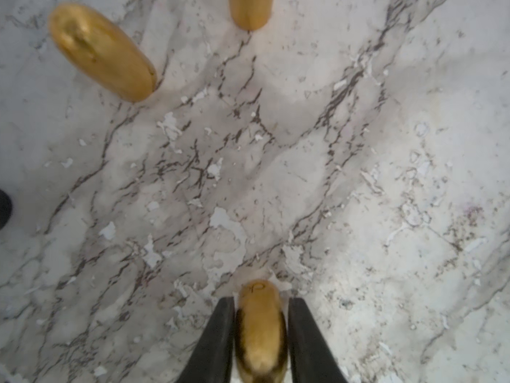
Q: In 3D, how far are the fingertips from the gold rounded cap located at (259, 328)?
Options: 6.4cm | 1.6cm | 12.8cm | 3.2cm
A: 1.6cm
